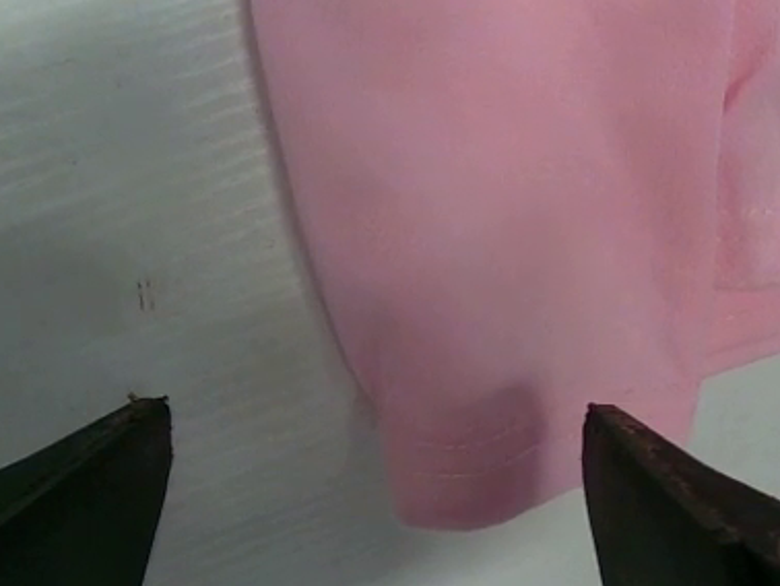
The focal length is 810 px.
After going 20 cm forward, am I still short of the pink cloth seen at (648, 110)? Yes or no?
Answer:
No.
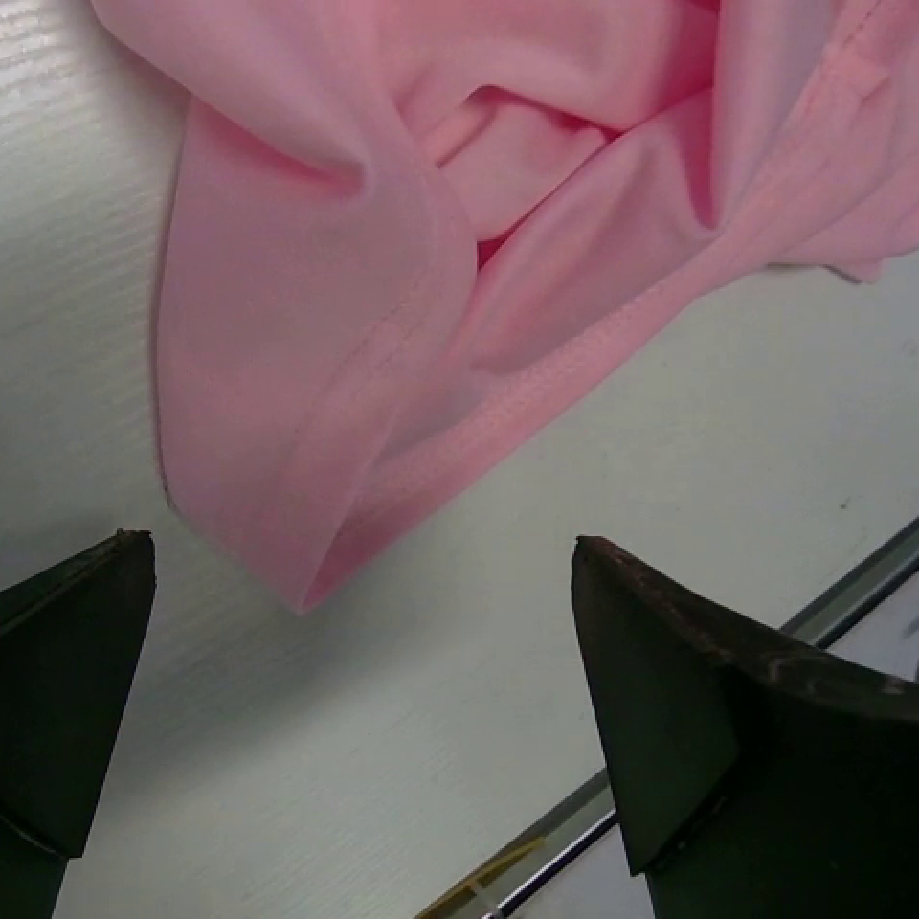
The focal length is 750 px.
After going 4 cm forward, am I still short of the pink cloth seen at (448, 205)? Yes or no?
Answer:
Yes.
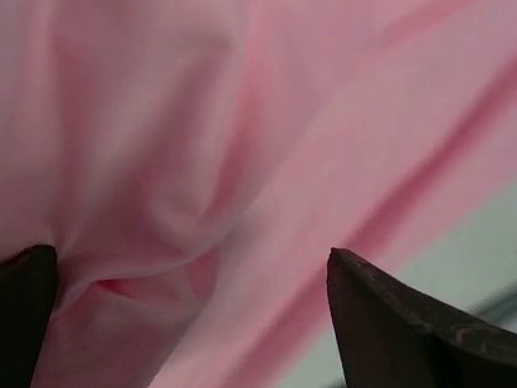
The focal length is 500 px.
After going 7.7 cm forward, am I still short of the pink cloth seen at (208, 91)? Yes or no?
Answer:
No.
